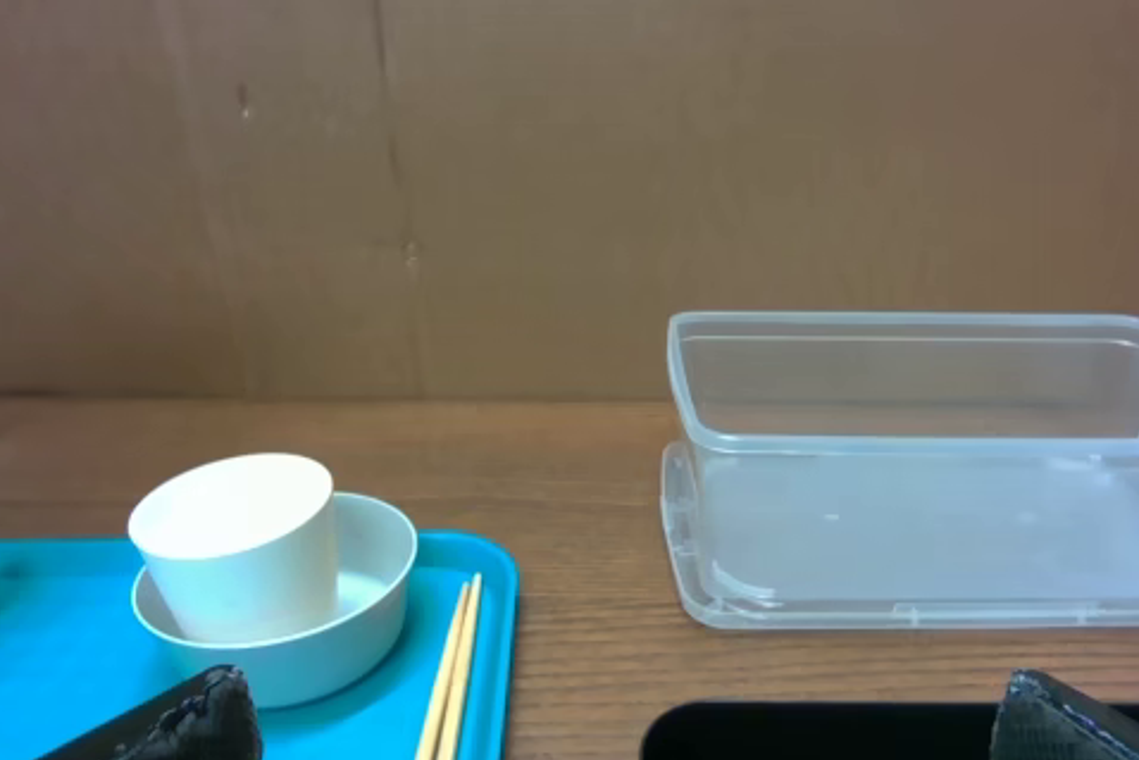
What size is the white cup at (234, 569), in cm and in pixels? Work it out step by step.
Actual size ≈ 7.9 cm
Endpoints: (228, 460), (239, 641)
Apparent size = √((239 − 228)² + (641 − 460)²) = 181 px
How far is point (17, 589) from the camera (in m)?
0.408
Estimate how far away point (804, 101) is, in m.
0.541
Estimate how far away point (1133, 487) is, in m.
0.358
